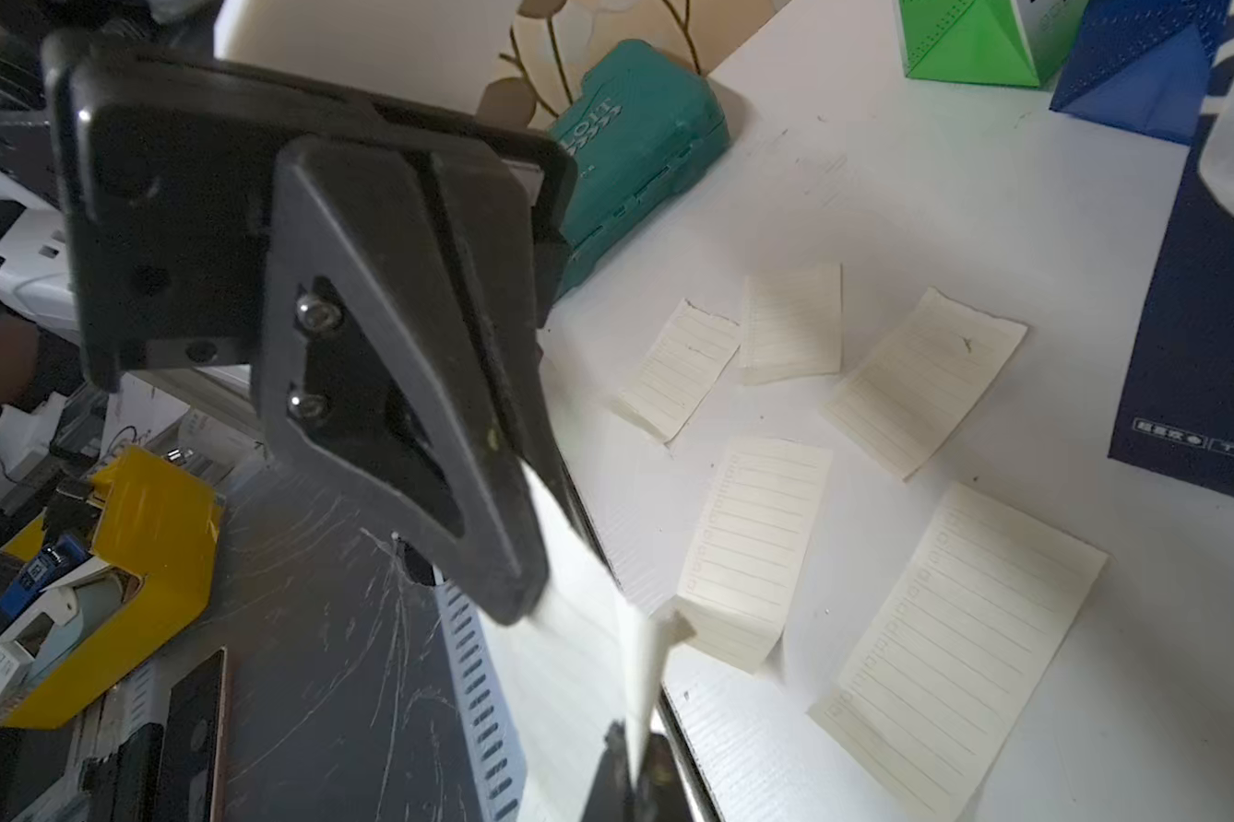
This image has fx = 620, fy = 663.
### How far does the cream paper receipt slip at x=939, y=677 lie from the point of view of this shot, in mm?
293 mm.

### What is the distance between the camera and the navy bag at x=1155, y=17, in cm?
Looks like 32.3 cm.

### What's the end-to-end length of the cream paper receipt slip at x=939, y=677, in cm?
It's 13.8 cm long.

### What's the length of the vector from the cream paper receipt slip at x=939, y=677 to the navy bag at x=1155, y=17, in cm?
Around 33.7 cm.

